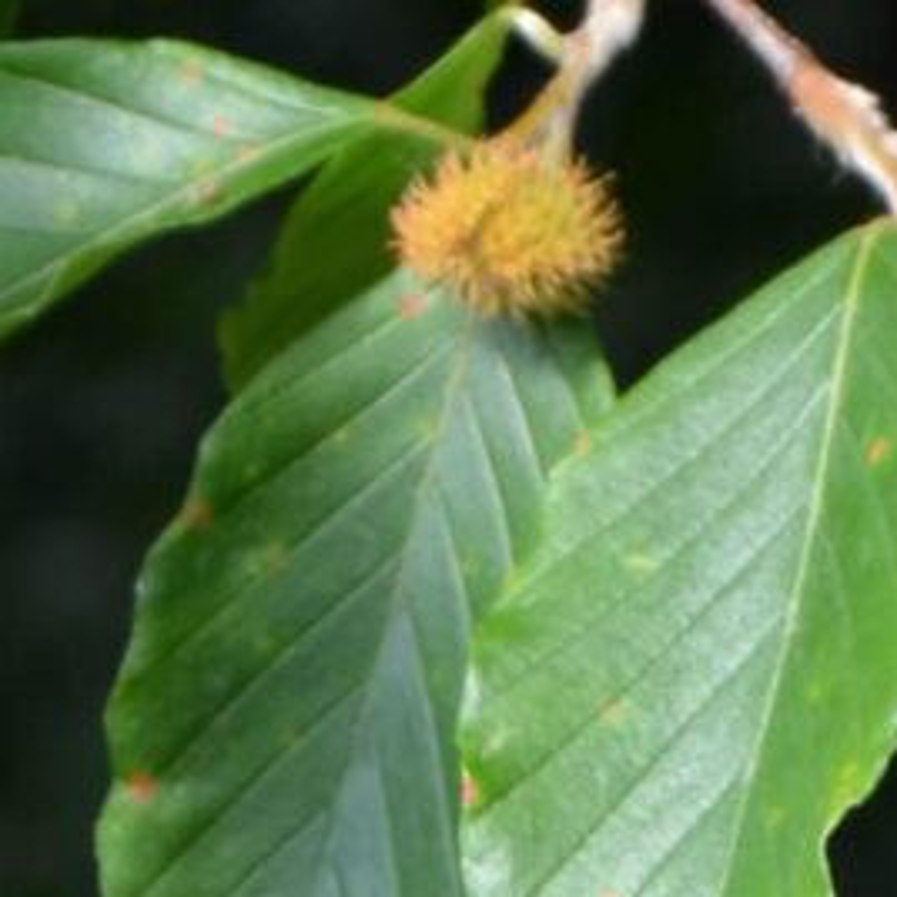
Question: In this picture, how far from the camera is the green leaf @ (356, 209), in m?
Answer: 0.469

Question: What is the distance between the camera and the leaf midrib @ (761, 731), in m?
Answer: 0.426

